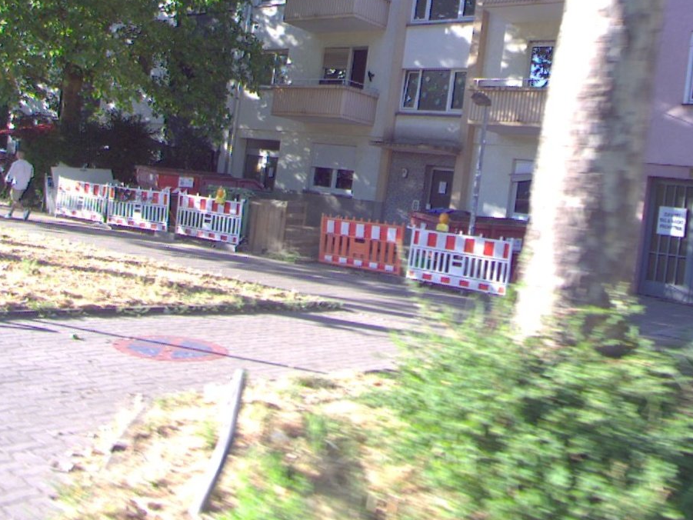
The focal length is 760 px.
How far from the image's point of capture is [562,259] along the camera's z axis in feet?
11.9

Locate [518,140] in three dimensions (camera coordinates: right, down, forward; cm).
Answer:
(433, -289, 1871)

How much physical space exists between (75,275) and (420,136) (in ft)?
41.3

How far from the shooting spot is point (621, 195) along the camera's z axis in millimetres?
3538

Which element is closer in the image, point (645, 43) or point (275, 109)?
point (645, 43)

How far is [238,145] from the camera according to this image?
26.3m

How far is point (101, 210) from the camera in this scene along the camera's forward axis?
22.2 metres

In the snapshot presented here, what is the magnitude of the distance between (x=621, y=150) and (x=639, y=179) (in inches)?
6.9

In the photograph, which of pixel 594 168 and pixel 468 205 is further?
pixel 468 205

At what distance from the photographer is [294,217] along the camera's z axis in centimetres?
1669

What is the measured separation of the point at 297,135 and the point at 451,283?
38.7ft

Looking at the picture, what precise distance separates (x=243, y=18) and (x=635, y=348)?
24.4m

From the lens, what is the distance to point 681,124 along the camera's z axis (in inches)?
626

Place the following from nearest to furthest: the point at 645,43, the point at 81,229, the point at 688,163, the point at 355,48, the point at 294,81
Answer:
the point at 645,43 < the point at 688,163 < the point at 81,229 < the point at 355,48 < the point at 294,81

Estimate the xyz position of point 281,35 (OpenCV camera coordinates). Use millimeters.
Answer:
(-2170, -7195, 24899)

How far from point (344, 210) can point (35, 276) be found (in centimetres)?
1389

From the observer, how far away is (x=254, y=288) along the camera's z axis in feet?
35.2

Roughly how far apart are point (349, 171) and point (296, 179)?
7.19ft

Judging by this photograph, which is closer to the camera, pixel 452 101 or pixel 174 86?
pixel 452 101

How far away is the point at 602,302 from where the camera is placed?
3.63 m

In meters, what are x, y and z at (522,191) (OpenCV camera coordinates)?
(5.13, -1.90, 21.75)

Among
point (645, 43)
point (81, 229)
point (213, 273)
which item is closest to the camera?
point (645, 43)

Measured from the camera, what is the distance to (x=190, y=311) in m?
8.75
